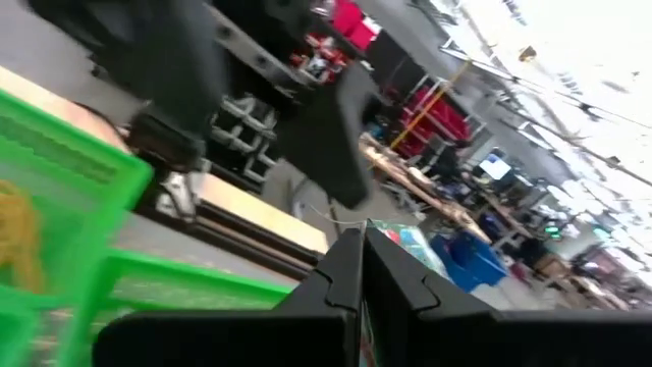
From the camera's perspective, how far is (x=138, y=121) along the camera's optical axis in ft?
1.29

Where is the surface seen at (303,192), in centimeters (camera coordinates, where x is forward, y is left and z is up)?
(257.7, 19.4, -5.8)

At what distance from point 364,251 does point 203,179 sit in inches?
21.52

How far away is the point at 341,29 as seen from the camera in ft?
6.10

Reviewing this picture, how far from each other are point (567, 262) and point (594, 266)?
29.7 cm

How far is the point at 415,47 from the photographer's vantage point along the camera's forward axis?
4470 mm

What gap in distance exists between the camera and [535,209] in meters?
4.82

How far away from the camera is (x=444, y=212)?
2.43 metres

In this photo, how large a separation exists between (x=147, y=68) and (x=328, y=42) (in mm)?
1958

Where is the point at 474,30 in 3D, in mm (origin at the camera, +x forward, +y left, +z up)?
(4222, -1909, 2015)

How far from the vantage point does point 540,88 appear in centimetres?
425.4

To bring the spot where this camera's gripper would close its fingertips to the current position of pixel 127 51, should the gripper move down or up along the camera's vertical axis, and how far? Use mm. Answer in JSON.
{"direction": "up", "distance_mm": 54}

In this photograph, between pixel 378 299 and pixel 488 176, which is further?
pixel 488 176

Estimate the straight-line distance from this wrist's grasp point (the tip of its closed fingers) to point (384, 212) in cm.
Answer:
364.5

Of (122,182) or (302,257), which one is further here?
(302,257)

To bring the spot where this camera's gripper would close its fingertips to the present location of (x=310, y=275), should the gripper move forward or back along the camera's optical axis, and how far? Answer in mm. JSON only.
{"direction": "back", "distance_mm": 38}

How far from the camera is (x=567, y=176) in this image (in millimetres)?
4620

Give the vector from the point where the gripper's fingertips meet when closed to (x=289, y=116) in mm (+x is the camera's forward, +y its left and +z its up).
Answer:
(51, 29, 52)

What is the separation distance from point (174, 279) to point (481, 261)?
3109mm

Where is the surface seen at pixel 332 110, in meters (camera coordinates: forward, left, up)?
(0.141, -0.002, 0.032)

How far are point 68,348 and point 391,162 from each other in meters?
2.36

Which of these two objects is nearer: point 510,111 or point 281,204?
point 281,204

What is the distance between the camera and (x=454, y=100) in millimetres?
4663

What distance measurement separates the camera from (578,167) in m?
4.48

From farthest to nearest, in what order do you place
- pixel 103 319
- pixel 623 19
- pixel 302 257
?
pixel 623 19 > pixel 302 257 > pixel 103 319

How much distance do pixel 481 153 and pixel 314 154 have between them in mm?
5209

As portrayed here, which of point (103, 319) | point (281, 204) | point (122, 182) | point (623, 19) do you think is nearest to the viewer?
point (103, 319)
